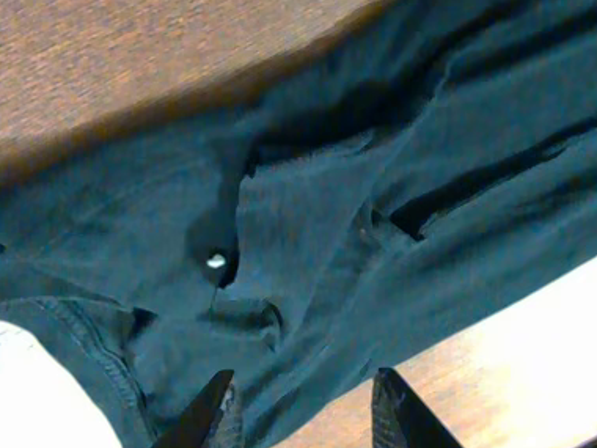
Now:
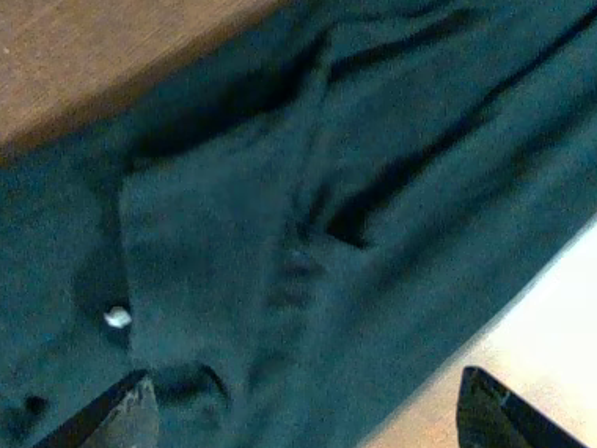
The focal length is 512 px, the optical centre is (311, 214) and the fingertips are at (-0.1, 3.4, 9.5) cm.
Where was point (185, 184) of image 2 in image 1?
[296, 174]
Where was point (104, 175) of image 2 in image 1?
[232, 153]
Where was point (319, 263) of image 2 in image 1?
[380, 243]
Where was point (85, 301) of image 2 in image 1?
[195, 246]
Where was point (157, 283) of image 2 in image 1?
[258, 246]
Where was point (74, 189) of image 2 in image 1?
[205, 161]
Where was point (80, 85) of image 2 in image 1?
[234, 61]
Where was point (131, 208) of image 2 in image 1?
[248, 185]
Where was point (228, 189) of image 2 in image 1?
[326, 179]
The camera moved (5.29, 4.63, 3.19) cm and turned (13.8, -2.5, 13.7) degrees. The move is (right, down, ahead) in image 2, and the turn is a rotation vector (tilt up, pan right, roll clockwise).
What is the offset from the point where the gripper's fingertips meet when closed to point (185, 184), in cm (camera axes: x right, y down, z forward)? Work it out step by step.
In image 1: (296, 174)
Lens distortion: small
With the camera's turn undone = (296, 174) rotated by (-13.8, 2.5, -13.7) degrees = (324, 299)
Disparity in x = 324 − 185 = 139 px
Pixels from centre = 324 − 311 = 13 px
Depth = (focal length × move right − pixels from centre × move ahead) ÷ disparity = (512 × 5.29 − 13 × 3.19) ÷ 139 = (2708.48 − 41.47) ÷ 139 = 2667.01 ÷ 139 = 19.2 cm
Right of the camera = (x − centre x) × depth ÷ focal length = (185 − 311) × 19.2 ÷ 512 = -4.7 cm
Down from the camera = (y − centre y) × depth ÷ focal length = (184 − 214) × 19.2 ÷ 512 = -1.1 cm
From the fingertips = (right, down, depth) − fingertips = (-4.7, -1.1, 19.2) − (-0.1, 3.4, 9.5) = (-4.6, -4.5, 9.7) cm
Between the fingers? no
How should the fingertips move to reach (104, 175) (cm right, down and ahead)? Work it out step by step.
In image 1: (232, 153)
Lens distortion: small
With the camera's turn undone = (232, 153) rotated by (-13.8, 2.5, -13.7) degrees = (257, 294)
Disparity in x = 257 − 104 = 153 px
Pixels from centre = 257 − 311 = -54 px
Depth = (focal length × move right − pixels from centre × move ahead) ÷ disparity = (512 × 5.29 − (-54) × 3.19) ÷ 153 = (2708.48 − (-172.26)) ÷ 153 = 2880.74 ÷ 153 = 18.8 cm
Right of the camera = (x − centre x) × depth ÷ focal length = (104 − 311) × 18.8 ÷ 512 = -7.6 cm
Down from the camera = (y − centre y) × depth ÷ focal length = (175 − 214) × 18.8 ÷ 512 = -1.4 cm
From the fingertips = (right, down, depth) − fingertips = (-7.6, -1.4, 18.8) − (-0.1, 3.4, 9.5) = (-7.5, -4.8, 9.3) cm
Between the fingers? no
